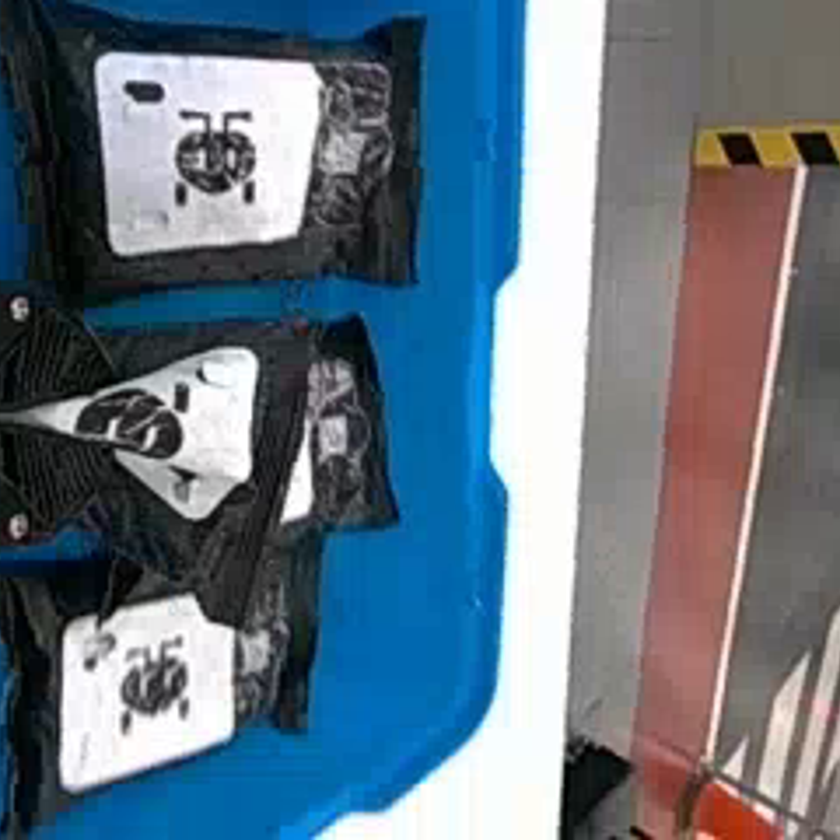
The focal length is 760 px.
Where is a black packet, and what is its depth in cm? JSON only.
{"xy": [229, 173], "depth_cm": 23.1}
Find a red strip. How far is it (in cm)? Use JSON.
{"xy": [740, 197], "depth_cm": 243.6}
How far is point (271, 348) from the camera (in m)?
0.22
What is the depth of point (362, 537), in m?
0.34
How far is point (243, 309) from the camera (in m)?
0.29
